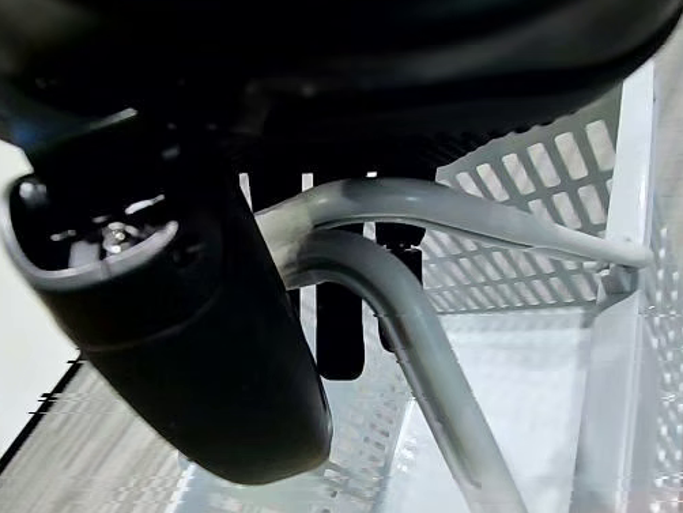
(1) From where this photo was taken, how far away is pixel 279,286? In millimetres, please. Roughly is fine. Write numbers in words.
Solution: Sixty-seven millimetres.
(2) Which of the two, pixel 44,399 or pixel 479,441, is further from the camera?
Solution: Pixel 44,399.
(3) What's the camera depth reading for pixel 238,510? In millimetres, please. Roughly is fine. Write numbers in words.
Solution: Two hundred sixty-one millimetres.
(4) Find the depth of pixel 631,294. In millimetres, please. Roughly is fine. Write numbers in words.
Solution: One hundred eighty-eight millimetres.
